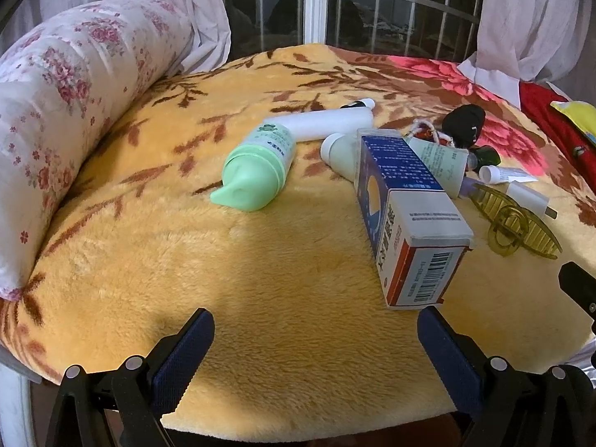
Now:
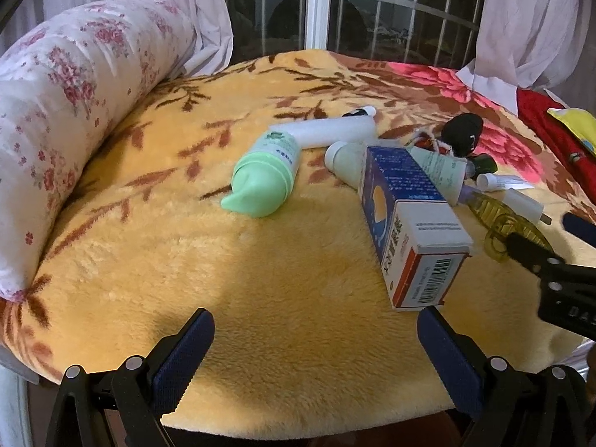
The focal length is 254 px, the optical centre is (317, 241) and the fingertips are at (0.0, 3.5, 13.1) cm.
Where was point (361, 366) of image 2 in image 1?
[353, 368]
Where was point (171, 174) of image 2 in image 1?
[166, 169]
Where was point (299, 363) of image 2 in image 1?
[287, 364]
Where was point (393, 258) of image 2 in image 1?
[387, 252]
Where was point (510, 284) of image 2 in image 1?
[513, 280]
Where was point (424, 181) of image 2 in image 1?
[420, 170]
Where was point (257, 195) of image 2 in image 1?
[247, 188]
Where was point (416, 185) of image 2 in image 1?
[411, 174]
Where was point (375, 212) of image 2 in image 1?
[370, 203]
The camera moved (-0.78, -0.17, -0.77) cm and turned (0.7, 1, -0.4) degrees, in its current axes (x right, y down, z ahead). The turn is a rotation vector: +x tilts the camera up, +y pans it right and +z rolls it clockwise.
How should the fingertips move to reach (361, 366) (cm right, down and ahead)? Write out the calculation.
Same point in image 1: (353, 368)
Lens distortion: too large to triangulate
Depth by eye: about 12.2 cm
Right of the camera: about 2.4 cm
Down from the camera: about 6.6 cm
Offset = (right, down, depth) - fingertips = (2.4, 6.6, 12.2) - (0.0, 3.5, 13.1) = (2.4, 3.1, -0.9) cm
Would the fingertips close on that exact spot? no
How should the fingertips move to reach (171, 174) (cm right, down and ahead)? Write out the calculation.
Same point in image 1: (166, 169)
Lens distortion: too large to triangulate
Depth by eye: about 23.0 cm
Right of the camera: about -15.4 cm
Down from the camera: about -7.2 cm
Offset = (right, down, depth) - fingertips = (-15.4, -7.2, 23.0) - (0.0, 3.5, 13.1) = (-15.4, -10.7, 9.9) cm
Would the fingertips close on that exact spot? no
